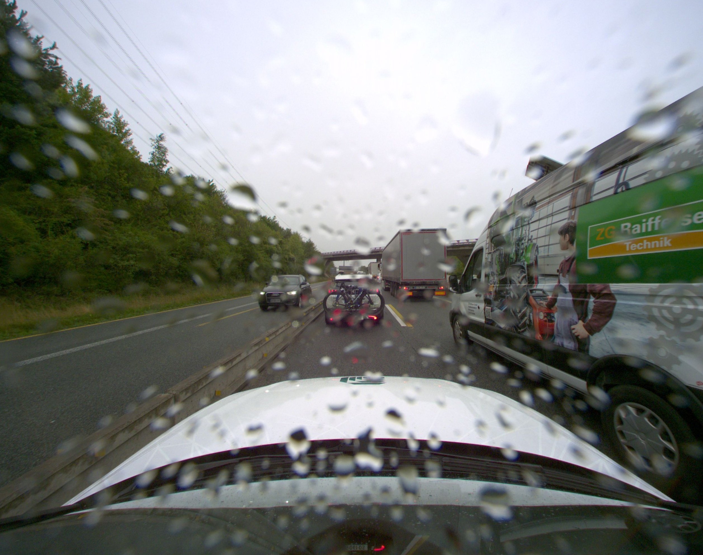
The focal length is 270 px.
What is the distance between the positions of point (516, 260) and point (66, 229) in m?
19.6

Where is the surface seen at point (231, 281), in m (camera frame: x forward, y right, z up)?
(26.07, -11.32, -0.33)

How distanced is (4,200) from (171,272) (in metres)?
7.91

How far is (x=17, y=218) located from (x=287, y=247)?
48580 mm

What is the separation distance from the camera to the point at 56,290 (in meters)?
11.9

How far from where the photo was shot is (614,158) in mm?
2140

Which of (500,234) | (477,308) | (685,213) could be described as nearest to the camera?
(685,213)

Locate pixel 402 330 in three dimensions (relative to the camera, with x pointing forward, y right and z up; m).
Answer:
(7.33, 1.39, -1.41)

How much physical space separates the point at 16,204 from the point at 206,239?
10.2m

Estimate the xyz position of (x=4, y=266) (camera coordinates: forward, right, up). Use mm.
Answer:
(10208, -12555, 406)

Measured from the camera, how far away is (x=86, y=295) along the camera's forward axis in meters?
12.6

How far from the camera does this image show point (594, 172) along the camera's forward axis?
7.61 ft

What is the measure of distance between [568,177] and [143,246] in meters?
20.2

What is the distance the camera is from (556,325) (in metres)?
2.74

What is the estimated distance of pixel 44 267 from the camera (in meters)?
11.3

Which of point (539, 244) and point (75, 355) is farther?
point (75, 355)

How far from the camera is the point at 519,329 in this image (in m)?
3.41

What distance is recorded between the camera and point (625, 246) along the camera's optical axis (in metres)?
2.00

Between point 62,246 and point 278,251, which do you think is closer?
point 62,246

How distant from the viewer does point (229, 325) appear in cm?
857

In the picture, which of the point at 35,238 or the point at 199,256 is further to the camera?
the point at 199,256

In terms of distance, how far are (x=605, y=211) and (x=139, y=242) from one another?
65.4 ft

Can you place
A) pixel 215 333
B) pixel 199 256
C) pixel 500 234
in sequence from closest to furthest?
pixel 500 234 → pixel 215 333 → pixel 199 256
